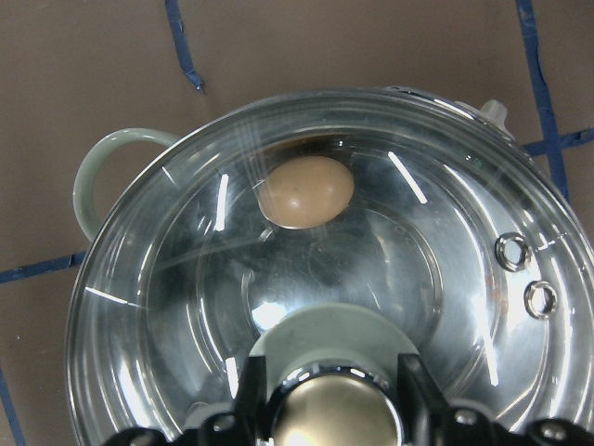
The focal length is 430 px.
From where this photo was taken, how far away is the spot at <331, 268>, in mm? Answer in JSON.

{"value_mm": 287}

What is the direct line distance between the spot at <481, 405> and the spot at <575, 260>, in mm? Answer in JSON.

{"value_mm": 109}

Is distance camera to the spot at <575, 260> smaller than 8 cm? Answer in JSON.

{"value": false}

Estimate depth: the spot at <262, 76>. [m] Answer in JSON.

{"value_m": 0.316}

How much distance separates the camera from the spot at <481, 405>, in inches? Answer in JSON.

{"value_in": 9.9}

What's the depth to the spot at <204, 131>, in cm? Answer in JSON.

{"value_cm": 20.4}

